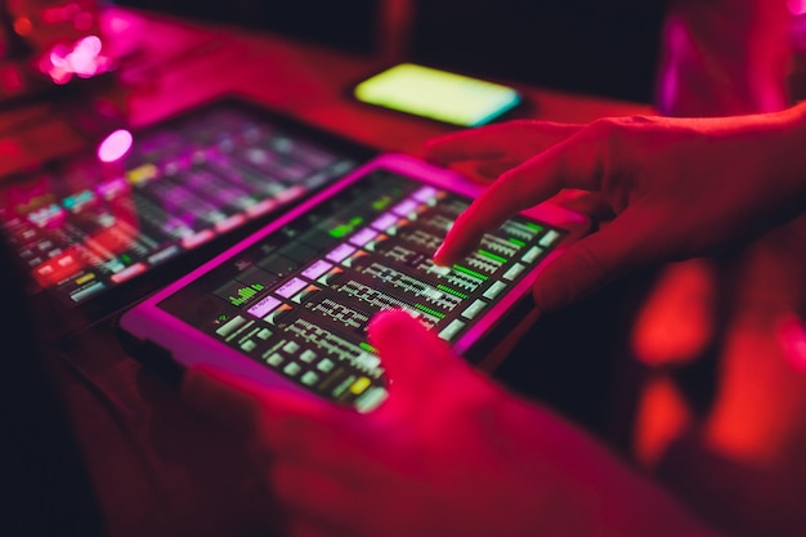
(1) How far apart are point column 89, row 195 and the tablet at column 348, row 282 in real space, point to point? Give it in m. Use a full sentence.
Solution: The distance of point column 89, row 195 from the tablet at column 348, row 282 is about 0.201 metres.
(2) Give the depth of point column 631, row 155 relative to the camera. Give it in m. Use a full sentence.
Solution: Point column 631, row 155 has a depth from the camera of 0.531 metres.
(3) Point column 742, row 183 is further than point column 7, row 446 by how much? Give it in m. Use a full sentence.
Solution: The depth of point column 742, row 183 exceeds that of point column 7, row 446 by 0.150 metres.
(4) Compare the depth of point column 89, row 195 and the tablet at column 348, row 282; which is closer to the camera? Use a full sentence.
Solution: Looking at point column 89, row 195 and the tablet at column 348, row 282, what sits nearer the lens is the tablet at column 348, row 282.
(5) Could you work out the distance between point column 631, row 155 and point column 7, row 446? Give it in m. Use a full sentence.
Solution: Measured in 3D, the distance from point column 631, row 155 to point column 7, row 446 is 0.345 metres.
